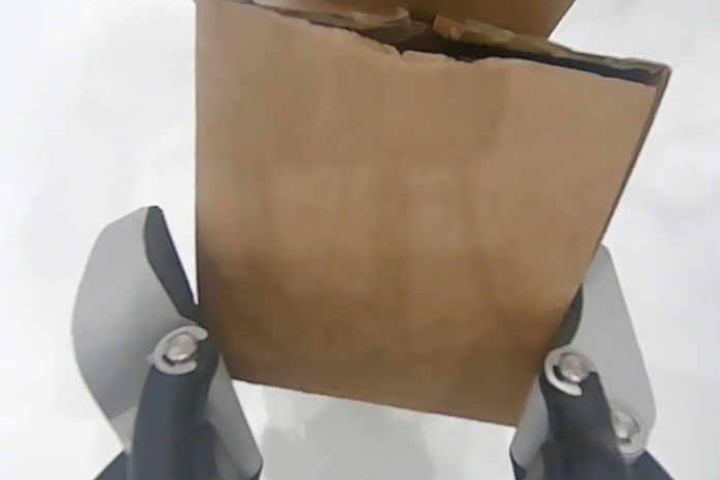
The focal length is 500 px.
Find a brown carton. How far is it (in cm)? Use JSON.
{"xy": [411, 171], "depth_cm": 8.7}
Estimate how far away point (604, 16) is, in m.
0.231
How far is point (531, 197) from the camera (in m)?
0.089
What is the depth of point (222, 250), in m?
0.098
